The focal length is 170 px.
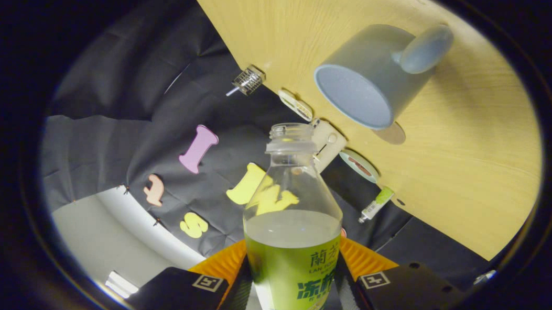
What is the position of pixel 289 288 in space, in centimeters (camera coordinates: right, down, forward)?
(0.5, 9.0, 6.9)

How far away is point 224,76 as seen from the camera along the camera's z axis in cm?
81.1

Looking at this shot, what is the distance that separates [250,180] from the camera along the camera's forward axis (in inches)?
36.86

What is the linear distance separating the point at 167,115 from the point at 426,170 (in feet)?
4.078

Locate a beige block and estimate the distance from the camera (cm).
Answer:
[328, 141], 52.3 cm

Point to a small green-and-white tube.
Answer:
(375, 204)

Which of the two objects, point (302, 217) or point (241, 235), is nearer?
point (302, 217)

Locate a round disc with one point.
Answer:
[359, 165]

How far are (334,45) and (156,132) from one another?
1119mm

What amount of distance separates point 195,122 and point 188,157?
246mm

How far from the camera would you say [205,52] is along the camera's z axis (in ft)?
2.459

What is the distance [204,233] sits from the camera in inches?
41.18

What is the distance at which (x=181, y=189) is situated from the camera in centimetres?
99.3

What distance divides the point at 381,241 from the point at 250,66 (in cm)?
137.3

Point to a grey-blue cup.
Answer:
(372, 78)

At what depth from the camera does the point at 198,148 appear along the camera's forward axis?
922 mm

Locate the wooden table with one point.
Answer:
(477,146)

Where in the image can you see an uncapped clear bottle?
[293,225]

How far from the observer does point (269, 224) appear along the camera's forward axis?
8.2cm

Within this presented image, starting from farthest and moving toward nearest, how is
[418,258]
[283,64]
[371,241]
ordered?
[371,241], [418,258], [283,64]

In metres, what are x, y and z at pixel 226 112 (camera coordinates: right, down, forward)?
(-0.270, -0.263, 0.865)

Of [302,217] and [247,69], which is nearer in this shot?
[302,217]

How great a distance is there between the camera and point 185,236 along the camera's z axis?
1.048 meters
